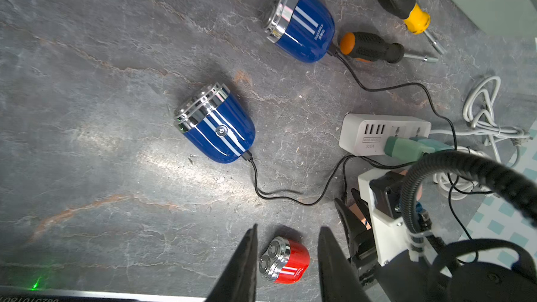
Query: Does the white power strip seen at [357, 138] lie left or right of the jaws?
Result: Right.
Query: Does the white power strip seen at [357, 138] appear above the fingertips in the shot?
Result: Yes.
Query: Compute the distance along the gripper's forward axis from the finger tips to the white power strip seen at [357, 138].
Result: About 16.8 cm.
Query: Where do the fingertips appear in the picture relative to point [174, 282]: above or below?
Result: Above.
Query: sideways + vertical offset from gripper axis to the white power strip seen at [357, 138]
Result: Right 9.4 cm, down 4.1 cm.
